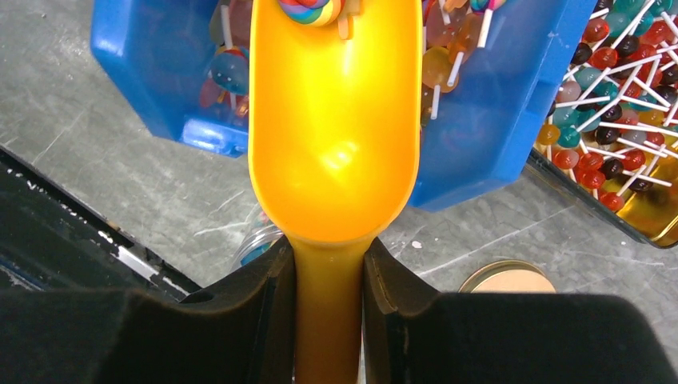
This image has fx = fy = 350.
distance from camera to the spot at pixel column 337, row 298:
4.4 inches
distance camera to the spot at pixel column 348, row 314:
4.4 inches
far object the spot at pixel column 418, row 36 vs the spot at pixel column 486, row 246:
The spot at pixel column 486, row 246
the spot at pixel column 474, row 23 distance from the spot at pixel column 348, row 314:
5.5 inches
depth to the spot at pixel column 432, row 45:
7.0 inches
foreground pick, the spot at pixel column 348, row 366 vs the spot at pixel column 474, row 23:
The spot at pixel column 348, row 366
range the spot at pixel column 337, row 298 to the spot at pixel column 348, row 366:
0.9 inches
